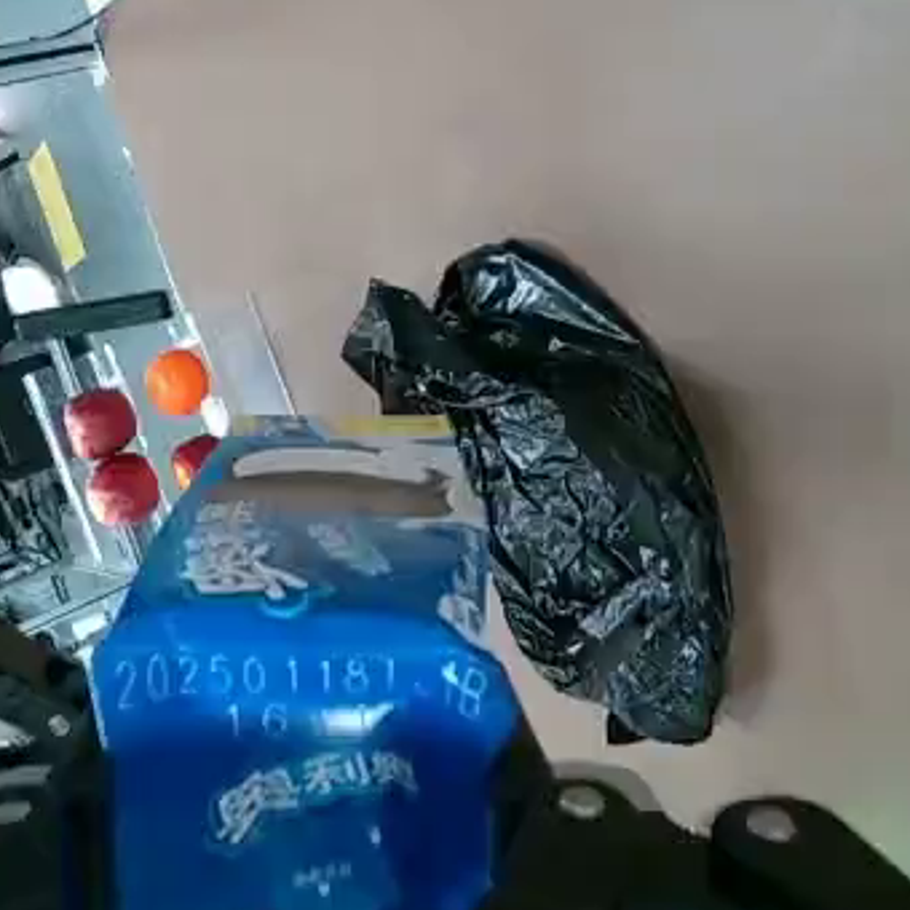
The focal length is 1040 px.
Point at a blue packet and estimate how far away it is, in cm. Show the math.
Position in the image: (309, 710)
Edges: (95, 693), (512, 693)
Apparent span = 512 - 95 = 417 px
Physical span ≈ 5.0 cm
Depth = focal length × physical span / apparent span = 1040 × 5.0 / 417 = 12.5 cm
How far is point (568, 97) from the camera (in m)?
0.703
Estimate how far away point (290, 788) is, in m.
0.122
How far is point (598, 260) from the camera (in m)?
0.728
